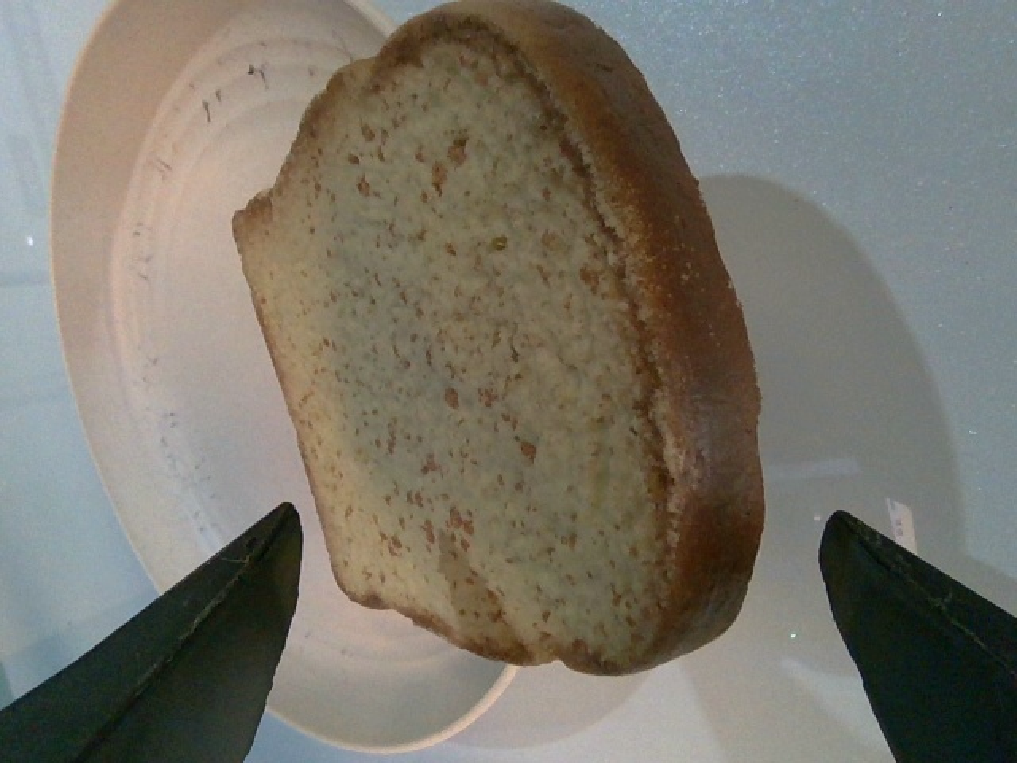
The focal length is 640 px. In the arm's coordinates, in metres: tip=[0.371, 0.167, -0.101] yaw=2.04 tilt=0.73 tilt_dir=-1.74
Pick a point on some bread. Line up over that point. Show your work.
Bread: at (510, 348)
Spot straight below the gripper: (558, 530)
Error right in the picture ~ -0.001 m
Error up in the picture ~ 0.030 m
Picture right, in the arm's axes = (cos(yaw), sin(yaw)) = (cos(2.04), sin(2.04)) = (-0.452, 0.892)
Picture up, in the arm's axes = (-sin(yaw), cos(yaw)) = (-0.892, -0.452)
Move = error right * picture right + error up * picture up = -0.001 * (-0.452, 0.892) + 0.030 * (-0.892, -0.452) = (-0.026, -0.014) m
New position = tip + move = (0.371, 0.167) + (-0.026, -0.014) = (0.345, 0.153) m
Length of the move = sqrt((-0.026)**2 + (-0.014)**2) = 0.030 m
Lined up already (within 0.02 m)? 0.030 >= 0.02, so no
